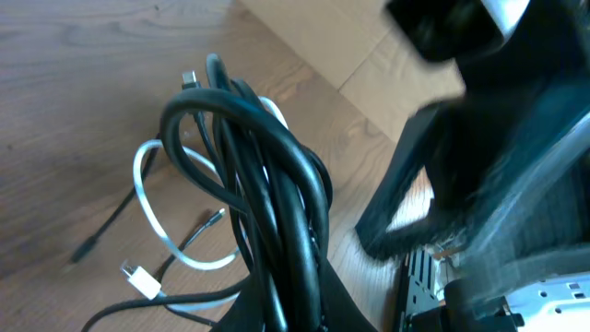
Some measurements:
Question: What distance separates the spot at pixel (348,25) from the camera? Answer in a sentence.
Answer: From where the picture was taken, the spot at pixel (348,25) is about 80.0 centimetres away.

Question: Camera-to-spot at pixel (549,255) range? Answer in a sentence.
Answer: The spot at pixel (549,255) lies at roughly 8.6 centimetres from the camera.

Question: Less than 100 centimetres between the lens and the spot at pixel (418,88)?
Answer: Yes.

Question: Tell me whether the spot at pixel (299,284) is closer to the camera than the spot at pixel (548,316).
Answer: Yes.

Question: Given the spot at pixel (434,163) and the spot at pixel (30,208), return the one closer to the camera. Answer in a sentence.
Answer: Of the two, the spot at pixel (434,163) and the spot at pixel (30,208), the one nearest the camera is the spot at pixel (434,163).

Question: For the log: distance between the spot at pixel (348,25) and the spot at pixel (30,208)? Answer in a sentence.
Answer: The distance from the spot at pixel (348,25) to the spot at pixel (30,208) is 77.2 centimetres.

